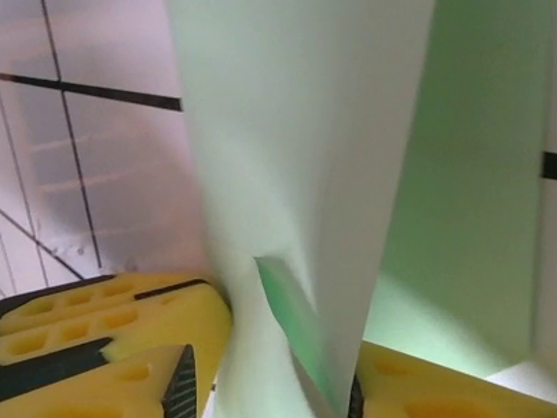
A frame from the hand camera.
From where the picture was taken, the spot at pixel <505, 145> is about 8.3 centimetres away.
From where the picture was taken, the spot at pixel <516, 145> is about 8.2 centimetres away.
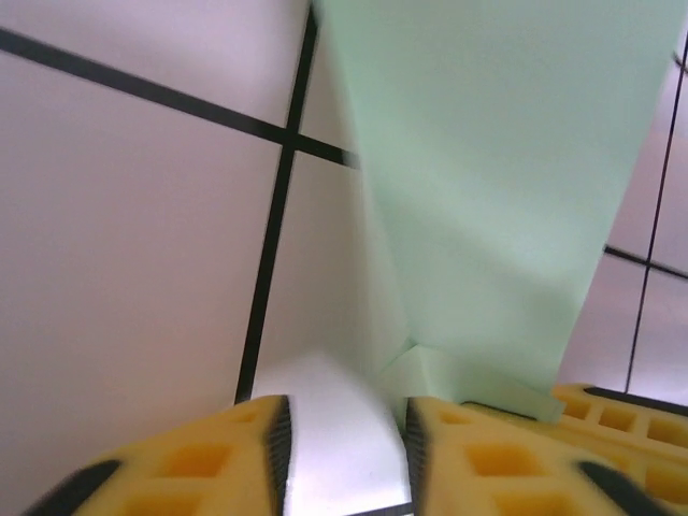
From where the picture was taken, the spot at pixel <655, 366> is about 22.5 centimetres away.
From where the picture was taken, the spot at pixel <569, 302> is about 17.4 centimetres away.
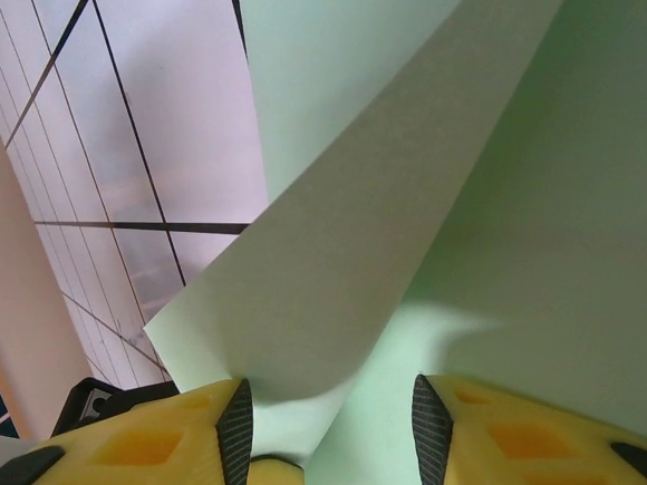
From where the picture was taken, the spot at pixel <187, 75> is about 13.6 centimetres away.
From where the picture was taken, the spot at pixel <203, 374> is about 10.6 centimetres away.
